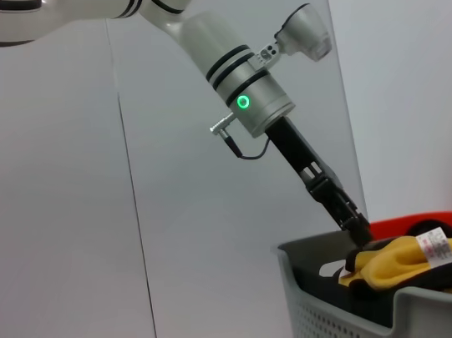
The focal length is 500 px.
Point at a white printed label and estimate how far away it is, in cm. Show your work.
Location: (434, 247)
Endpoints: (425, 254), (448, 242)
Size in pixels = sqrt((448 - 425)^2 + (254 - 242)^2) = 26 px
Real size: about 2.2 cm
Distance = focal length * real size / size in pixels = 500 * 2.2 / 26 = 42.3 cm
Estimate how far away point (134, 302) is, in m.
0.756
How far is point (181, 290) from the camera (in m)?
0.781
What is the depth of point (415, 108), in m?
0.737
